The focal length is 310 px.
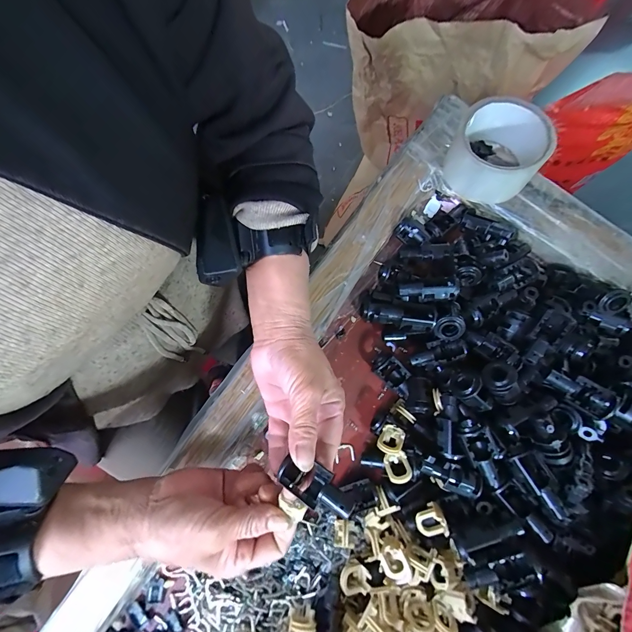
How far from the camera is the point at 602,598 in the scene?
250 millimetres

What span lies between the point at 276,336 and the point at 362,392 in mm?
132

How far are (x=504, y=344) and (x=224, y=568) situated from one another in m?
0.29

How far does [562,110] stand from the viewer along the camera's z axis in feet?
1.57

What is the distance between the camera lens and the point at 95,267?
0.509 ft

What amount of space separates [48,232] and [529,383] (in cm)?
37.0

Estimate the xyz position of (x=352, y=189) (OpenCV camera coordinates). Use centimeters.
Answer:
(13.1, -45.5, 111.0)

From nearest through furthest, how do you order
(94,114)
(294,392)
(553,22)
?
1. (94,114)
2. (294,392)
3. (553,22)

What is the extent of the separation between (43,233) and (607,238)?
0.48 metres

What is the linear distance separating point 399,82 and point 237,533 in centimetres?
74.6

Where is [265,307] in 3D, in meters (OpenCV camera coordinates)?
(-0.040, -0.007, 0.244)

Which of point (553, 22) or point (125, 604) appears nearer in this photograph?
point (125, 604)

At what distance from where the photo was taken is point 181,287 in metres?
0.29

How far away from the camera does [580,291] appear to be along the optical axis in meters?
0.33

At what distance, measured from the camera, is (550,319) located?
0.28 meters

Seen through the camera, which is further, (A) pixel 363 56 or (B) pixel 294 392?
(A) pixel 363 56

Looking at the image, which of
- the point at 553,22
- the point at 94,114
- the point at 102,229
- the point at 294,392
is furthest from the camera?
the point at 553,22

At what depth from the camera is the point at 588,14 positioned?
0.48 meters

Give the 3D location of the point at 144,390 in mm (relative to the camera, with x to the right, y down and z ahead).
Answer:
(-179, 77, 320)

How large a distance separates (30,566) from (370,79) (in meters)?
0.81

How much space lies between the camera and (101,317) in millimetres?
175

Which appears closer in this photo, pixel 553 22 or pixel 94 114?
pixel 94 114

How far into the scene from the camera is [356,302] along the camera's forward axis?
33.2 centimetres
